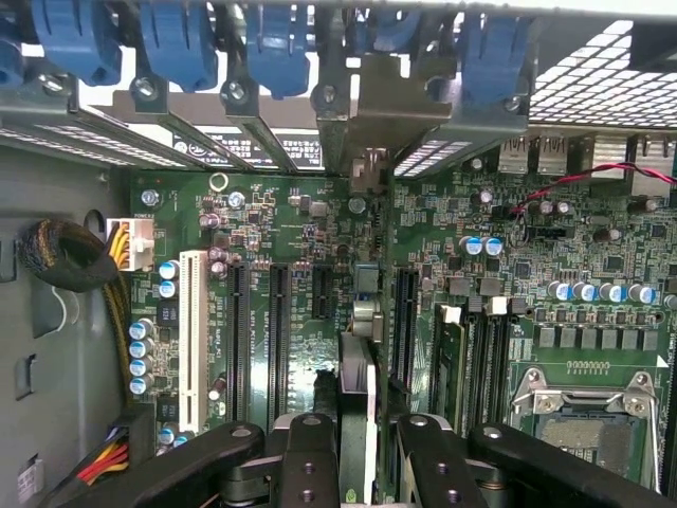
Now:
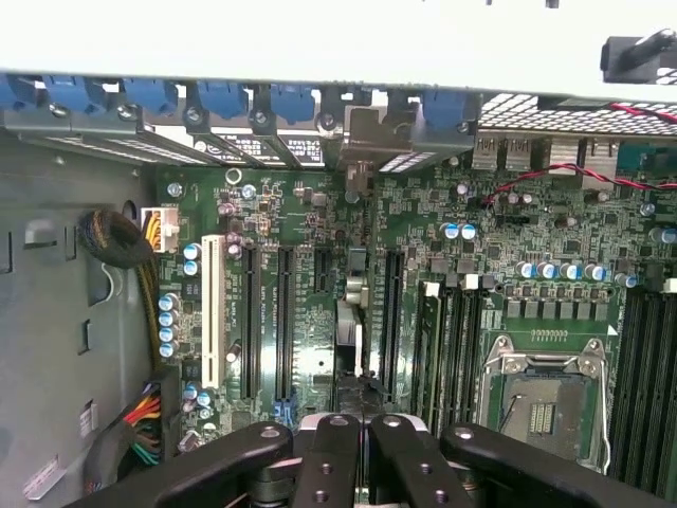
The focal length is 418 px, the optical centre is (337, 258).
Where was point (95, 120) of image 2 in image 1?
[11, 94]
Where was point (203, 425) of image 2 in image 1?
hidden
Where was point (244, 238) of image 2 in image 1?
[231, 254]
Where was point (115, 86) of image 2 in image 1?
[37, 47]
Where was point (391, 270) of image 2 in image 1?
[403, 291]
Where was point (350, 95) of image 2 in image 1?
[358, 61]
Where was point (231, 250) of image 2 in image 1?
[214, 268]
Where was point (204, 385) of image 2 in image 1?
[182, 428]
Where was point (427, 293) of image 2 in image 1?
[447, 319]
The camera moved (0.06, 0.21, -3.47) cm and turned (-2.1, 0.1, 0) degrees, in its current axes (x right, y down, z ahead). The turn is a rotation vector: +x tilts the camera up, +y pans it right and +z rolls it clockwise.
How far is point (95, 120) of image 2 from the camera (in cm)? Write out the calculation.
Match in image 1: (11, 94)
Lens distortion: small
Without the rotation = (11, 94) rotated by (2.1, -0.1, 0) degrees = (5, 76)
Disparity in x = 5 - 95 = -90 px
Pixels from centre = 5 - 337 = -332 px
Depth = (focal length * move right - pixels from centre * move ahead) / disparity = (418 * 0.06 - (-332) * (-3.47)) / (-90) = (25.08 - 1152.04) / (-90) = -1126.96 / (-90) = 12.5 cm
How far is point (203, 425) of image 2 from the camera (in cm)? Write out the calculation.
Match in image 1: hidden, so can't triangulate
Depth by eye: about 24.9 cm
